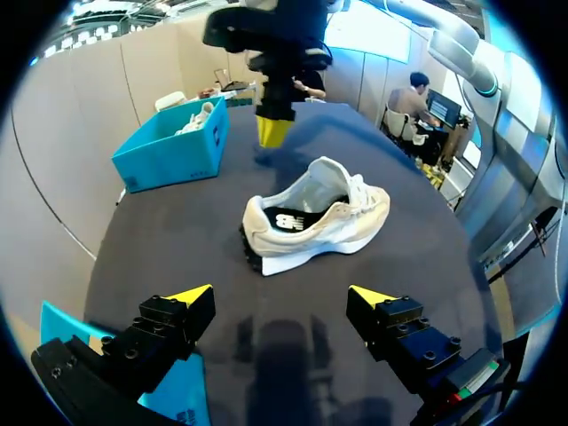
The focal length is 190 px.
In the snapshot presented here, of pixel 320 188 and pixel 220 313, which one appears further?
pixel 320 188

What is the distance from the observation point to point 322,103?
909mm

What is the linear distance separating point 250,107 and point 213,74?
175.4 cm

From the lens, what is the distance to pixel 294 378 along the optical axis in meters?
0.187

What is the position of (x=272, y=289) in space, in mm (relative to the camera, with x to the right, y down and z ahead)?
(-16, 112, 278)

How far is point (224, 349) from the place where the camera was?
213mm

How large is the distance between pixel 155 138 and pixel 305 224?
69.1 cm

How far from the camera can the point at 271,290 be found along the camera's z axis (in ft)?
0.906

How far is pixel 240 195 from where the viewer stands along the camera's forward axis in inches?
16.31

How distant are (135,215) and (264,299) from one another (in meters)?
0.396

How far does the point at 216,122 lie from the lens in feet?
1.526

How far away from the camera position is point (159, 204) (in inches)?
15.90

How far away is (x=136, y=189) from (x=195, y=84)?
2371mm

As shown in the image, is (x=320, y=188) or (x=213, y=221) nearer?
(x=320, y=188)

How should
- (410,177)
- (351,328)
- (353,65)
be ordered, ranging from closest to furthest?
(351,328) < (410,177) < (353,65)

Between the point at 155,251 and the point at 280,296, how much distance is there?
0.265m

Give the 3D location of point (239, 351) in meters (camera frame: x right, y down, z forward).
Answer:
(-0.061, 0.190, 0.214)

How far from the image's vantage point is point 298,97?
5.168 ft

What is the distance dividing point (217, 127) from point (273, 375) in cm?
59.6

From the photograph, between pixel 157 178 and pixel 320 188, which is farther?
pixel 157 178

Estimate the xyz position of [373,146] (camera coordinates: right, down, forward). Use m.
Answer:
(0.321, -0.249, 0.573)

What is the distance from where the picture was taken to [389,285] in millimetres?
270

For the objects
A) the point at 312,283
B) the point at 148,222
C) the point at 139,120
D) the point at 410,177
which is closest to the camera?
the point at 312,283
